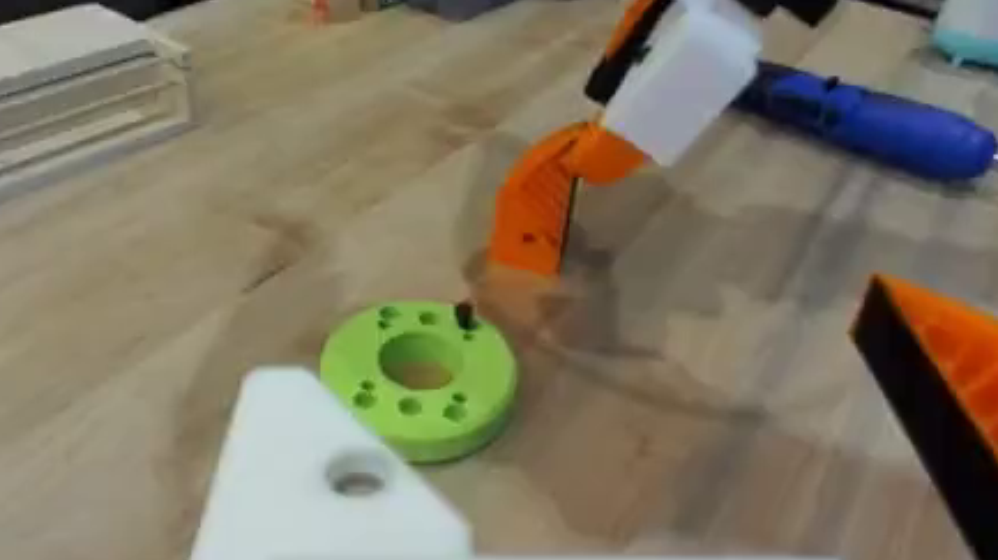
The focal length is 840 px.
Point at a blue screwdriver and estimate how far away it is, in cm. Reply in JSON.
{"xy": [883, 109], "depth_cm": 59.0}
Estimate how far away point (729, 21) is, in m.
0.338
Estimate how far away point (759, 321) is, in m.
0.451
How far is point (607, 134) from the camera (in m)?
0.372
